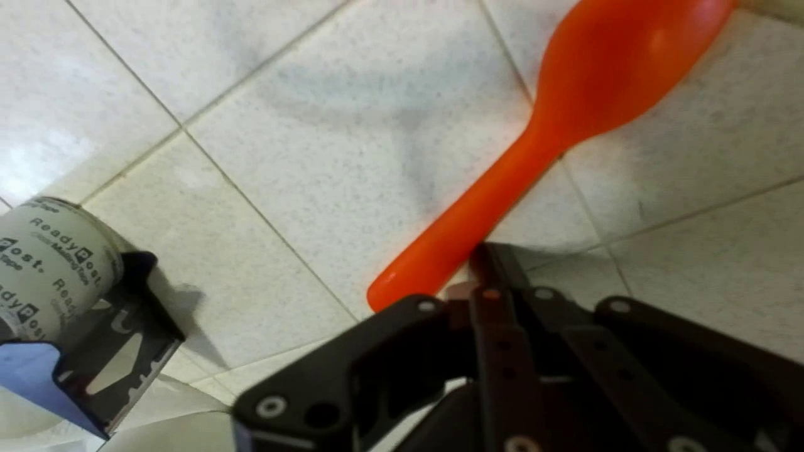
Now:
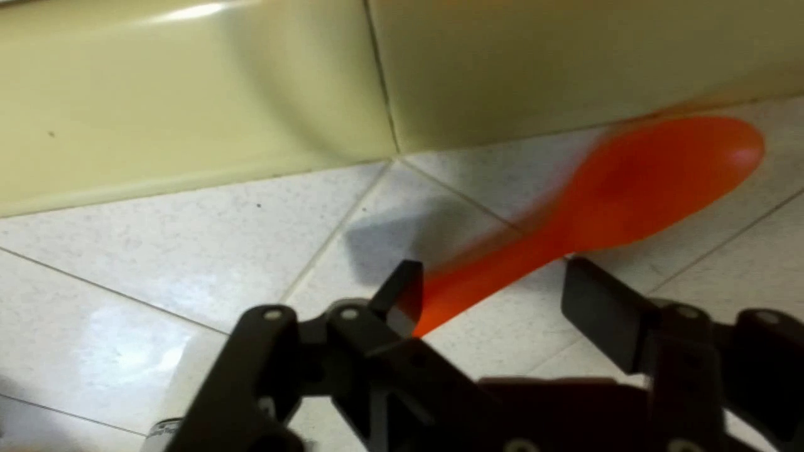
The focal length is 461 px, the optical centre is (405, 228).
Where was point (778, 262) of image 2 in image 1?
[762, 256]
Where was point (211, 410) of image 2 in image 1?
on the gripper
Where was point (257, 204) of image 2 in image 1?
out of view
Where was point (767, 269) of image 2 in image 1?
[748, 261]
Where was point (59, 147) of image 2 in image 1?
out of view
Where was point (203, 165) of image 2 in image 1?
out of view
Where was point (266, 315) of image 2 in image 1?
on the gripper
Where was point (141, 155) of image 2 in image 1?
out of view
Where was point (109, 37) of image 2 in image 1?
out of view
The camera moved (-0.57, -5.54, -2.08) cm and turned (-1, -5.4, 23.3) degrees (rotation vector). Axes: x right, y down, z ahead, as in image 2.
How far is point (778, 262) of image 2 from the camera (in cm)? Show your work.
Same point in image 1: (762, 256)
Lens distortion: small
Corrected for the turn = (762, 256) rotated by (1, 5.4, -23.3) degrees = (815, 85)
Parallax in y = 85 - 262 = -177 px
Pixels from centre = 85 - 228 = -143 px
Depth = (focal length * move down - pixels from centre * move ahead) / parallax = (461 * (-5.54) - (-143) * (-2.08)) / (-177) = (-2553.94 - 297.44) / (-177) = -2851.38 / (-177) = 16.1 cm
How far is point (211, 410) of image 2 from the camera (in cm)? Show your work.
Same point in image 1: it moves with the camera, so can't triangulate
Depth by eye ~ 8.5 cm
